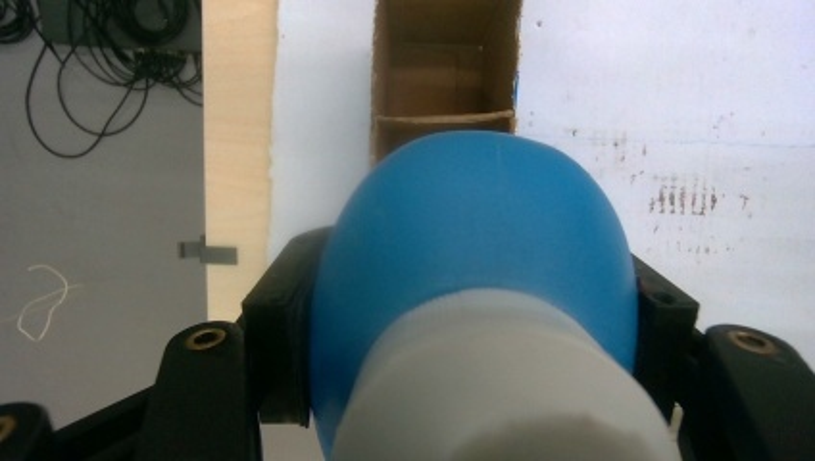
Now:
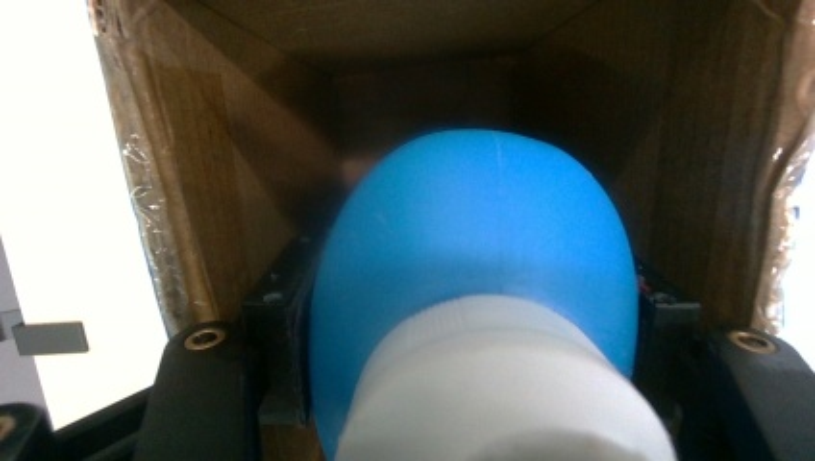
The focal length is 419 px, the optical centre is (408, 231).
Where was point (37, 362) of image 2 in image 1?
[208, 268]
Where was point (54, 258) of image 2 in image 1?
[231, 210]
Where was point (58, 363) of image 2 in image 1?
[219, 270]
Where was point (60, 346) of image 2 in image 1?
[223, 260]
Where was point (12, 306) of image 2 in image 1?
[202, 234]
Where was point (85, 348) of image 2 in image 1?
[236, 262]
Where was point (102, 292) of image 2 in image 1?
[252, 231]
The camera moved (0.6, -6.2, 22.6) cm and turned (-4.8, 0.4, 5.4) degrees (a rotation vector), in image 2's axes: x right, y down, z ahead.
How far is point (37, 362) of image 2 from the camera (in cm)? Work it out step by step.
Match in image 1: (208, 268)
Lens distortion: small
Without the rotation = (208, 268) rotated by (4.8, -0.4, -5.4) degrees = (208, 252)
Shift in x = 208 - 37 = 171 px
Pixels from centre = 208 - 408 = -200 px
Depth = (focal length * move right - pixels from centre * move ahead) / shift = (419 * 0.6 - (-200) * 22.6) / 171 = (251.4 - (-4520)) / 171 = 4771.4 / 171 = 27.9 cm
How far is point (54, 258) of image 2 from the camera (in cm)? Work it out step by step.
Match in image 1: (231, 210)
Lens distortion: small
Without the rotation = (231, 210) rotated by (4.8, -0.4, -5.4) degrees = (224, 192)
Shift in x = 224 - 54 = 170 px
Pixels from centre = 224 - 408 = -184 px
Depth = (focal length * move right - pixels from centre * move ahead) / shift = (419 * 0.6 - (-184) * 22.6) / 170 = (251.4 - (-4158.4)) / 170 = 4409.8 / 170 = 25.9 cm
